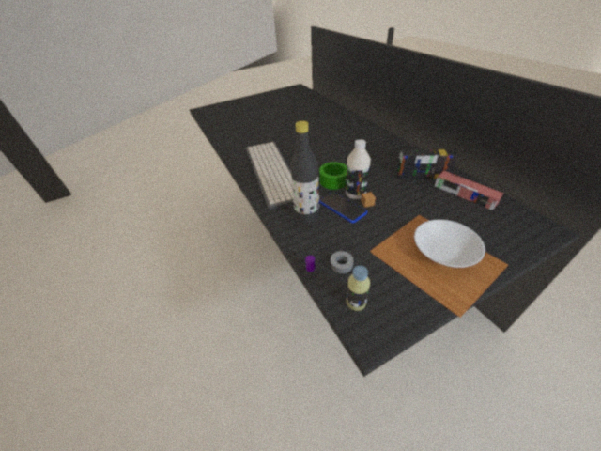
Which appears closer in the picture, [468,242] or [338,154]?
[468,242]

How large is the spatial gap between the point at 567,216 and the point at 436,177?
392mm

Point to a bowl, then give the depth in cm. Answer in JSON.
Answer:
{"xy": [449, 243], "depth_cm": 78.3}

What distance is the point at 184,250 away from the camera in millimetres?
1722

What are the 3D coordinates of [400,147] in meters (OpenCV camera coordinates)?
(0.415, -0.322, 1.185)

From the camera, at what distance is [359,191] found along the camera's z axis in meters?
0.934

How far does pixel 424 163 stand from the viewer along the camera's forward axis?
3.196ft

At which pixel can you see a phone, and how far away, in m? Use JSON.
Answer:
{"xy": [343, 207], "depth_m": 0.916}

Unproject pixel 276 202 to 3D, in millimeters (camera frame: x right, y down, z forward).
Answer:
(-79, -76, 941)

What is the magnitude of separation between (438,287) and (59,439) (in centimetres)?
142.9

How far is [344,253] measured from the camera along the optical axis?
76.1cm

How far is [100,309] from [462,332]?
5.735 feet

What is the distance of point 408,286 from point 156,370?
3.682 feet

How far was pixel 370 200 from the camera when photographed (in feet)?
2.978

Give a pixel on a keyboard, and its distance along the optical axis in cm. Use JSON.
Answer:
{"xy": [271, 174], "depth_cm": 106.7}

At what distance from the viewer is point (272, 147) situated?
1.212 metres

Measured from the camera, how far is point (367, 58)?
4.530 ft

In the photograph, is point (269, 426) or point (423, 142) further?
point (423, 142)

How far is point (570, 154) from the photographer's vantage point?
0.814 m

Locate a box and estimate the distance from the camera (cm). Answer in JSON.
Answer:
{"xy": [469, 190], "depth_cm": 90.0}

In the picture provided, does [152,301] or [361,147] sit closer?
[361,147]
